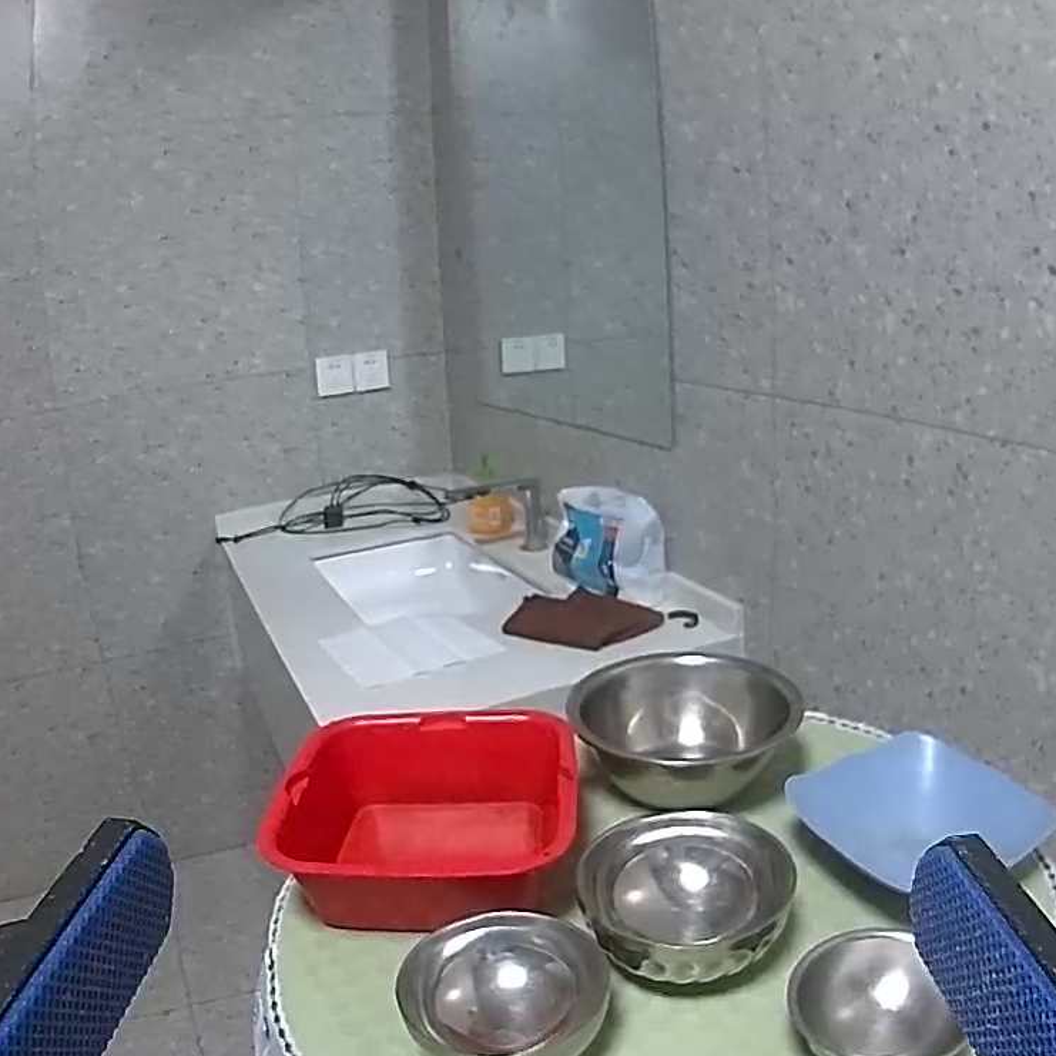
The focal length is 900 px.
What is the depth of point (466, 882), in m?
0.57
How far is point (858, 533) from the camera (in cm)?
101.2
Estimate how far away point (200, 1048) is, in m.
1.48
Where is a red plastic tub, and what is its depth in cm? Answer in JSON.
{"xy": [429, 813], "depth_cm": 73.5}
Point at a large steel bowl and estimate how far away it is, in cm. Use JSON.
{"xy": [686, 727], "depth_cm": 79.8}
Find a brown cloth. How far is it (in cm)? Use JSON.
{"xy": [579, 620], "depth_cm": 127.4}
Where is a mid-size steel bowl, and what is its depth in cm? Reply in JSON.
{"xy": [686, 898], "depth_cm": 56.9}
